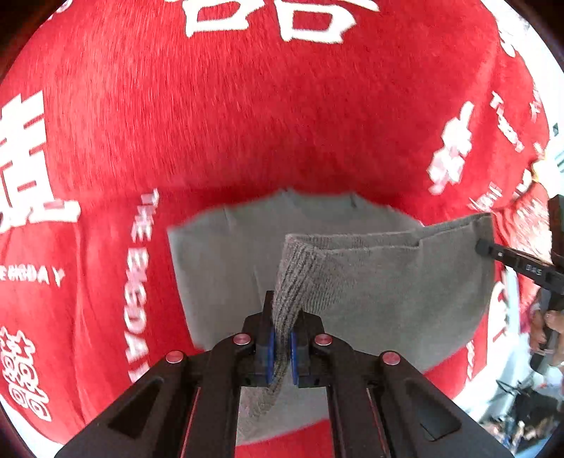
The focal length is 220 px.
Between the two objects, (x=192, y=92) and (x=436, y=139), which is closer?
(x=192, y=92)

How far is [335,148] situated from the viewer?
271 mm

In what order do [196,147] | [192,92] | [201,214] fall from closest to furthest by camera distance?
[192,92] < [196,147] < [201,214]

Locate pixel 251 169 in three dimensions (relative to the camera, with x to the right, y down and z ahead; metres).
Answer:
(-0.044, -0.095, 0.284)

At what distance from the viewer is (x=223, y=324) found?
23.8cm

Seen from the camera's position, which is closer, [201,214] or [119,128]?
[119,128]

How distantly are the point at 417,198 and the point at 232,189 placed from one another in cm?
37.7

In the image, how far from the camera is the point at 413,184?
35.6 cm

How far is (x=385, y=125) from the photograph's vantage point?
0.818 feet

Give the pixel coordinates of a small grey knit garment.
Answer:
[380, 277]

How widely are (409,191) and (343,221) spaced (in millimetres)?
162

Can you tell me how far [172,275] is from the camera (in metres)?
0.267

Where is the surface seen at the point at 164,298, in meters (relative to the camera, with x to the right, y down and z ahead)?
(-0.157, 0.078, 0.249)

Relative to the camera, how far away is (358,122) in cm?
24.3

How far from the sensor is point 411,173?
0.328 meters

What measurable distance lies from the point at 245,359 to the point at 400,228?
16.18 inches

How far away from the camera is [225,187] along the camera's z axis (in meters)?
0.308

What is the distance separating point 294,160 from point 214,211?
0.140m
